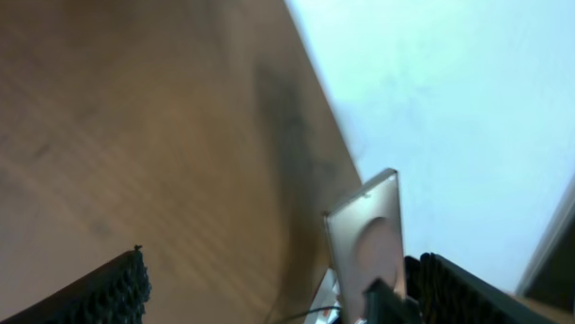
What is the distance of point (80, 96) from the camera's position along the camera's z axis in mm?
235

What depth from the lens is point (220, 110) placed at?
34.5 centimetres

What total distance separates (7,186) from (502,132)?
1.766ft

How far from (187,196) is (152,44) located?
6.12 inches

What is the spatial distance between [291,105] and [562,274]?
2.565 ft

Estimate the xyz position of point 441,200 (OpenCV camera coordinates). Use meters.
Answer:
(0.328, 0.082, 0.646)

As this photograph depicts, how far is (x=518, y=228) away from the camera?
589 millimetres

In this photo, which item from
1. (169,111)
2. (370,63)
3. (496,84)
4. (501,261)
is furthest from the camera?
(501,261)

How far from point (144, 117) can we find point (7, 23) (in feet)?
0.352

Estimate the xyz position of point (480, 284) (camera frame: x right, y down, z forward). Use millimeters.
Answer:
(47, 30, 73)

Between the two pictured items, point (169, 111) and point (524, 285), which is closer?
point (169, 111)

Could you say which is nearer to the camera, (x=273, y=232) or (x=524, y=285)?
(x=273, y=232)

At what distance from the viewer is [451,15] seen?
32.5 cm

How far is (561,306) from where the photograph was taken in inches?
30.91

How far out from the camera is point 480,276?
0.890 metres

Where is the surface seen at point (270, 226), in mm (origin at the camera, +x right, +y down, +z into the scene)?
(-26, 98, 464)

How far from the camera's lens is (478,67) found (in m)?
0.357

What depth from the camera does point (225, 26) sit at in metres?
0.328

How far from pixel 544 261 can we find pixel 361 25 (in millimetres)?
655

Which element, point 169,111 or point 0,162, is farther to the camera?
point 169,111

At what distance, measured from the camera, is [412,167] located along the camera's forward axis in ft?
1.967

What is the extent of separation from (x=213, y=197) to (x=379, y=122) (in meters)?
0.322

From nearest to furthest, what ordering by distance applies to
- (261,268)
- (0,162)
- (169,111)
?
(0,162)
(169,111)
(261,268)
